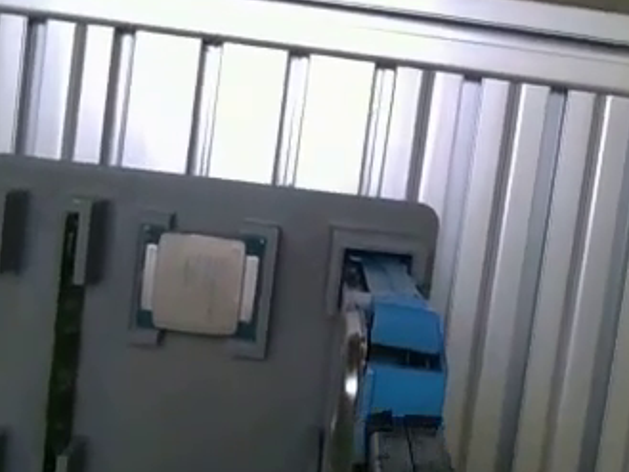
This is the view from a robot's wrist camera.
The photo places the point at 599,178 at a depth of 0.34 m.
The range from the camera to the point at 62,10 is 0.34 m.
The point at 4,203 is at a depth of 0.32 m.
Taking depth into account, the point at 429,138 and the point at 599,178 are 0.08 m apart.
